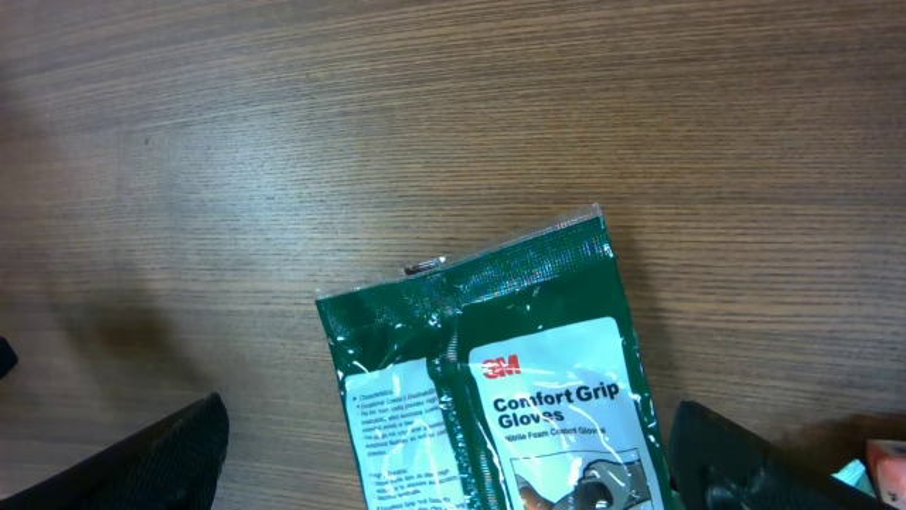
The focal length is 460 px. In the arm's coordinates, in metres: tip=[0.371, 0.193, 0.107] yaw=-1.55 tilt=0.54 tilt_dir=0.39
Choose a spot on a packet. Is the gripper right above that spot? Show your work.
Packet: at (499, 405)
Spot straight below the gripper: (498, 356)
Gap right in the picture ≈ 0.000 m
Gap up in the picture ≈ -0.020 m
Picture right, in the arm's axes = (cos(yaw), sin(yaw)) = (cos(-1.55), sin(-1.55)) = (0.021, -1.000)
Picture up, in the arm's axes = (-sin(yaw), cos(yaw)) = (1.000, 0.021)
Move = gap right * picture right + gap up * picture up = 0.000 * (0.021, -1.000) + (-0.020) * (1.000, 0.021) = (-0.020, 0.000) m
Target = tip + move = (0.371, 0.193) + (-0.020, 0.000) = (0.351, 0.193) m
Length of the move = sqrt((-0.020)^2 + 0.000^2) = 0.02000 m
Lined up (within 0.02 m)? 0.02000 >= 0.02, so no
